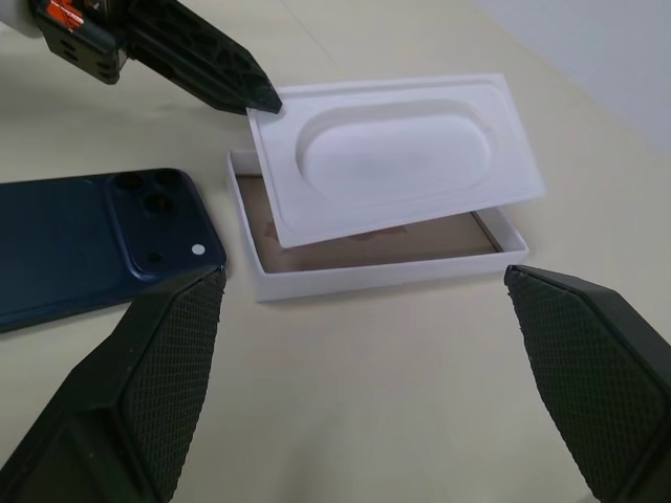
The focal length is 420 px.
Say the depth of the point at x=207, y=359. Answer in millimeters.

85 mm.

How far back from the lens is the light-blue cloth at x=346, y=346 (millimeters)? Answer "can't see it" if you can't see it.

can't see it

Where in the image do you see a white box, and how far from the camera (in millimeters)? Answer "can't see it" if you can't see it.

x=377, y=275, 207 mm

